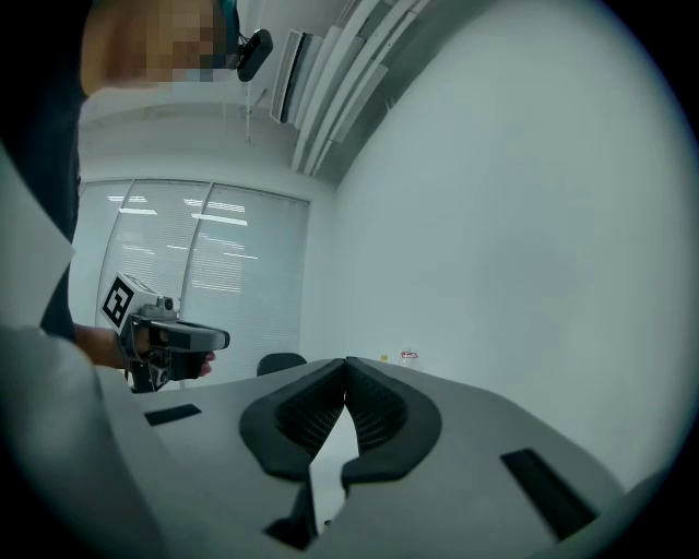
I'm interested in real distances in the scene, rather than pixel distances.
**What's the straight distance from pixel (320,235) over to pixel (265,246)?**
0.586 m

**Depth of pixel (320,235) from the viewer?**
1.764 m

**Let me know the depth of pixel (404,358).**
0.584 m

